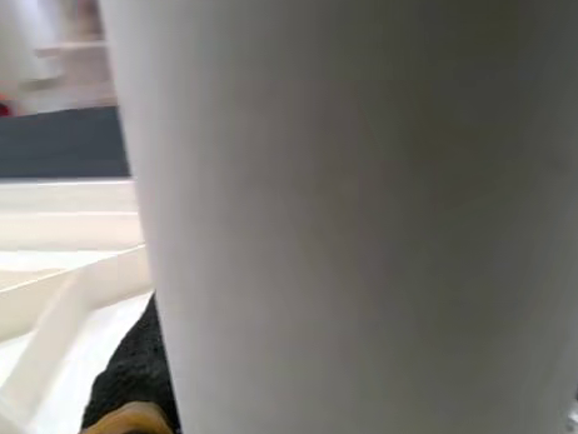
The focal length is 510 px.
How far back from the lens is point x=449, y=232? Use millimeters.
Around 47 millimeters.

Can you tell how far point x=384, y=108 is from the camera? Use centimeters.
Around 4.3 centimeters.

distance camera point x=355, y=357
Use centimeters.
Around 5.5 centimeters.

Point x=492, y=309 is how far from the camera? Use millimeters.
Around 53 millimeters.

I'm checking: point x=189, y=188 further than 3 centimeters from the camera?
Yes.

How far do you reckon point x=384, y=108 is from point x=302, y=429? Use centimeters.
Around 4.0 centimeters.

